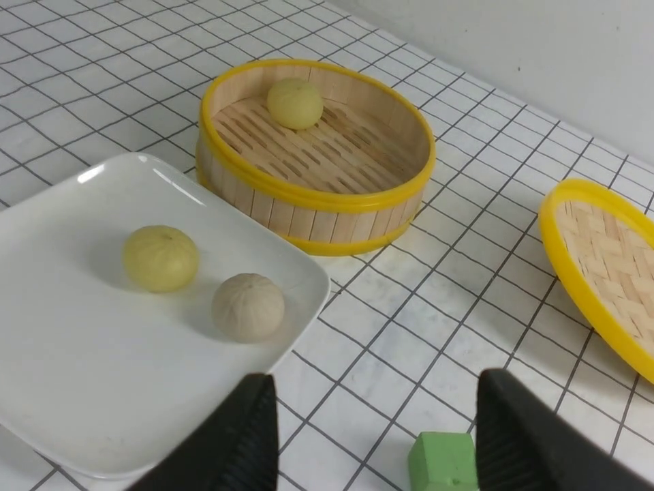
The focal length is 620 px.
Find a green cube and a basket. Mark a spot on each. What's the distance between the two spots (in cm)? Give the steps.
Green cube: pixel (442, 466), depth: about 38.2 cm
Basket: pixel (366, 178), depth: about 58.8 cm
Gap across the image: about 20.8 cm
Depth gap = 58.8 - 38.2 = 20.6 cm
Total distance = sqrt(gap across the image^2 + depth gap^2) = sqrt(20.8^2 + 20.6^2) = 29.3 cm
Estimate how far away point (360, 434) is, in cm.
42.5
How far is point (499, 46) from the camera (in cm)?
81.3
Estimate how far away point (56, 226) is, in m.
0.496
